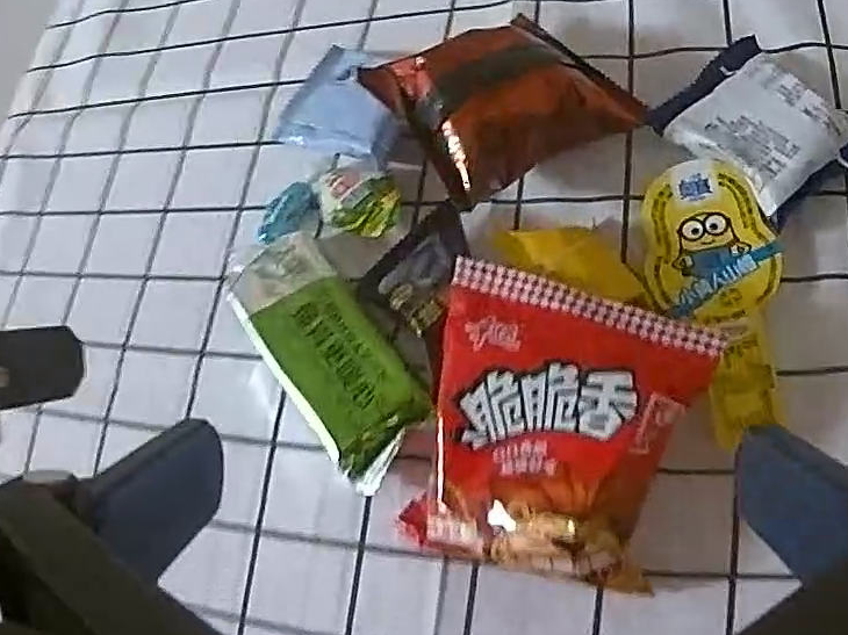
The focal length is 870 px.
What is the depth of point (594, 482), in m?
0.27
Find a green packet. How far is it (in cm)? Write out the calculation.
Position in the image: (342, 374)
Endpoints: (286, 391), (376, 329)
Size in pixels = sqrt((376 - 286)^2 + (391 - 329)^2) = 109 px
Real size ≈ 4.5 cm
Depth = focal length * real size / size in pixels = 870 * 4.5 / 109 = 35.9 cm
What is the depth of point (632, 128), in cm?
36.7
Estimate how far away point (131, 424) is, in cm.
37.5
